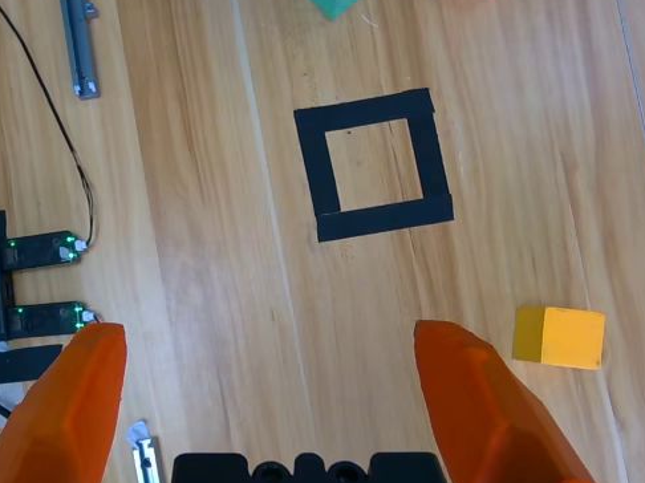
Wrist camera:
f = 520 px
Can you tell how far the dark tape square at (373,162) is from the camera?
38.7 centimetres or so.
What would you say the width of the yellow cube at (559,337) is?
3.8 centimetres, roughly.
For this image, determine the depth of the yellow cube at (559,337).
That's 34.0 centimetres.
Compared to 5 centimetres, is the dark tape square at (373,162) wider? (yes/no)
Yes
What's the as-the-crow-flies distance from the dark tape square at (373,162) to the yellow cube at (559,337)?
They're about 17.6 centimetres apart.
